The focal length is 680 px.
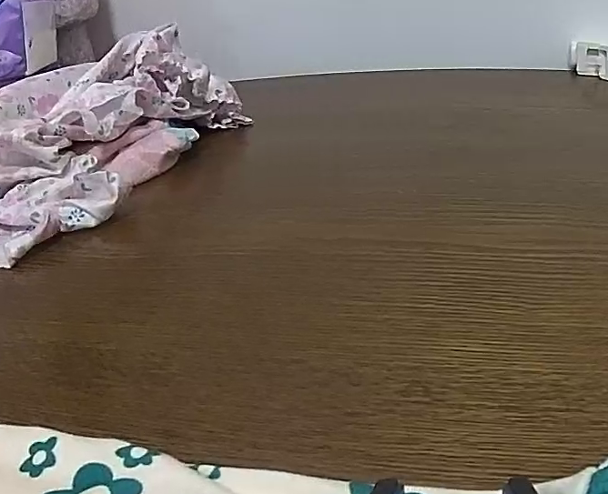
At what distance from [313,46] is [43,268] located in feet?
1.327

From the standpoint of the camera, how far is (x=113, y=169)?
1.387 feet

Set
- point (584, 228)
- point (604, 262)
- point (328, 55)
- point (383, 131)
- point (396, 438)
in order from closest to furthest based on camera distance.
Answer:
1. point (396, 438)
2. point (604, 262)
3. point (584, 228)
4. point (383, 131)
5. point (328, 55)

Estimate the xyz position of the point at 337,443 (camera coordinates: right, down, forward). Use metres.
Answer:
(0.009, 0.058, 0.197)

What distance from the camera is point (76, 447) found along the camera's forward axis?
194 mm

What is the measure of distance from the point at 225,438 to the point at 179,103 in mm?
324

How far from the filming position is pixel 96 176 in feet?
1.260

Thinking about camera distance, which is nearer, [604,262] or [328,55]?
[604,262]

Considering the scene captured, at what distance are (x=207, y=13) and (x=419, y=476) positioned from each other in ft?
2.003

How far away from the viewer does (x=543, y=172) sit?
363 millimetres

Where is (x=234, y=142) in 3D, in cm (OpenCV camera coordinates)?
(-5.1, -7.5, 48.8)

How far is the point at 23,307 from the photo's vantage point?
314 millimetres

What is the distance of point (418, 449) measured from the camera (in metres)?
0.188

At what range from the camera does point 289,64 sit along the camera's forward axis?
683 millimetres

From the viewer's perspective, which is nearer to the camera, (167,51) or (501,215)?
(501,215)

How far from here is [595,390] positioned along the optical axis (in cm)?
19.7

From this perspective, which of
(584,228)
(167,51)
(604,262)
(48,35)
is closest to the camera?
(604,262)

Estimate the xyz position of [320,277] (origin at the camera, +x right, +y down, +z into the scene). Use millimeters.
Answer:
(7, 13, 291)

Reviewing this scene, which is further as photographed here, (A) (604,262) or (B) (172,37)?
(B) (172,37)

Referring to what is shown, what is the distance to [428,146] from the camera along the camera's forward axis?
42.2 cm

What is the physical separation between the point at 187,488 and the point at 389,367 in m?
0.084

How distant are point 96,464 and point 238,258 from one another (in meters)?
0.149

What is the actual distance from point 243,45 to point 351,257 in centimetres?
45.2
